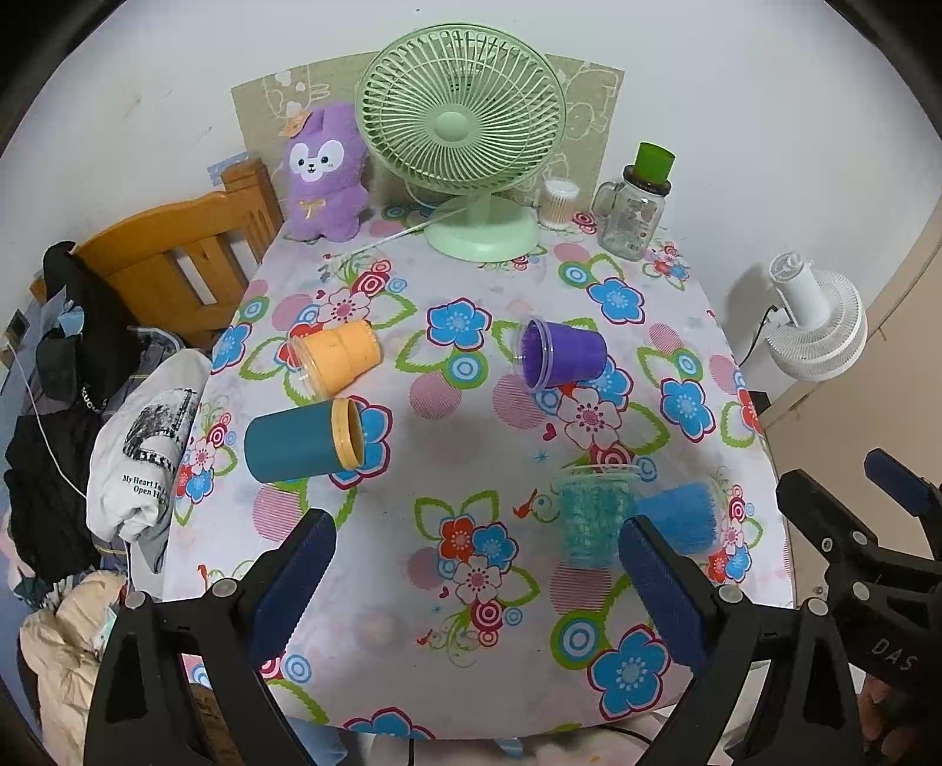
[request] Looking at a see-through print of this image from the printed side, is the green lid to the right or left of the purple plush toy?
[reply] Right.
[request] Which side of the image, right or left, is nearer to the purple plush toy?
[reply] Left.
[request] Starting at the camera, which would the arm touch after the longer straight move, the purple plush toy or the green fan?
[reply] The purple plush toy.
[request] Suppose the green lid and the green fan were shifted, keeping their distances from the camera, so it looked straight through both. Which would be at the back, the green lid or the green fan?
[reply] The green lid.
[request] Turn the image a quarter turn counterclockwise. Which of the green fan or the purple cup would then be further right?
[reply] The purple cup.
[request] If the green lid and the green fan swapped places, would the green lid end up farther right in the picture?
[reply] No.
